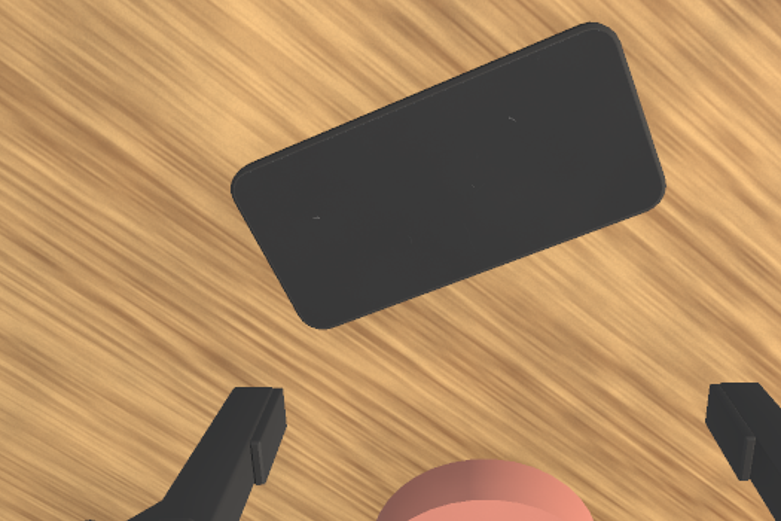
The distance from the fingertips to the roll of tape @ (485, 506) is 13.7cm.
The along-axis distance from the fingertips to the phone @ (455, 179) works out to 9.6cm.
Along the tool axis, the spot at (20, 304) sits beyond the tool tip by 11.0cm.
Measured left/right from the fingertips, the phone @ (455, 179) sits 0.9cm to the left.
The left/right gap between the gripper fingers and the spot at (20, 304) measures 18.9cm to the left.
